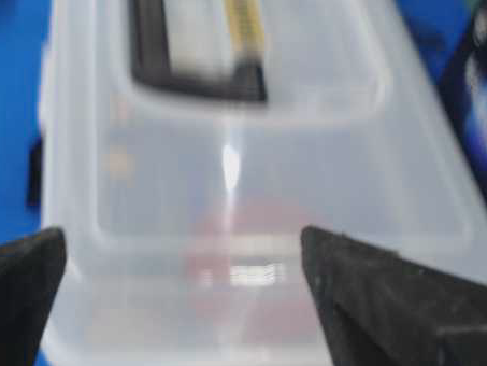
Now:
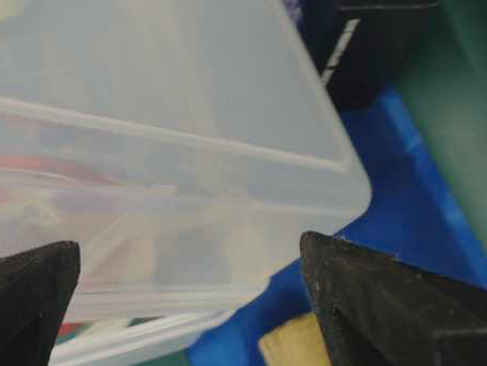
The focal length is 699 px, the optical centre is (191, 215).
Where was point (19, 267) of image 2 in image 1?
on the gripper
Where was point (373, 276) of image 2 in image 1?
on the gripper
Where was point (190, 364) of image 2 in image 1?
out of view
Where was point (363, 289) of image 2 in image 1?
on the gripper
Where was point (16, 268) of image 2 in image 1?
on the gripper
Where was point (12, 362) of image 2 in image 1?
on the gripper
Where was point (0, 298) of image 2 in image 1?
on the gripper
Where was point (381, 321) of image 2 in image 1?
on the gripper
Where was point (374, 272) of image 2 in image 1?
on the gripper
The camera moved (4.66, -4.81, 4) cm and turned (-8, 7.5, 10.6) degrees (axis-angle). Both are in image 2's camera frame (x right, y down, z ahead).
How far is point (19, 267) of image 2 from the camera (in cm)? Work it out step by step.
In image 1: it moves with the camera, so can't triangulate
Depth by eye ~ 12.3 cm
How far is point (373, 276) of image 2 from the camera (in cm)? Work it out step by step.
In image 1: it moves with the camera, so can't triangulate
Depth by eye ~ 11.3 cm
